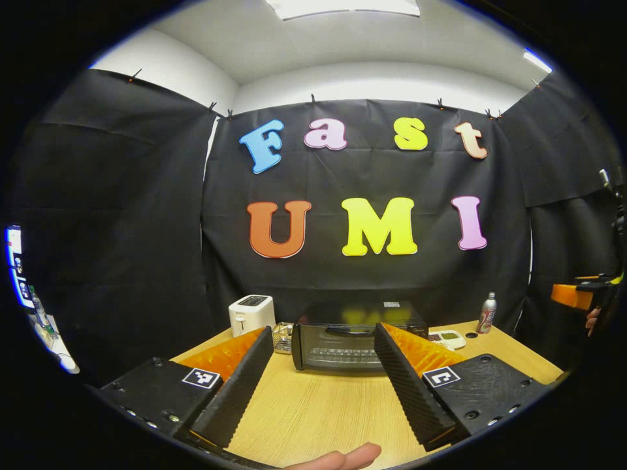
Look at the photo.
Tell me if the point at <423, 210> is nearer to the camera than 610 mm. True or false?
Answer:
False.
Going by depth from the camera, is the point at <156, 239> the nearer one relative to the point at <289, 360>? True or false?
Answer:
False.
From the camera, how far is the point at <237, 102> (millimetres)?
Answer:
1162
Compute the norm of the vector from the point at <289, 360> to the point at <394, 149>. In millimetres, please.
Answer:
1097
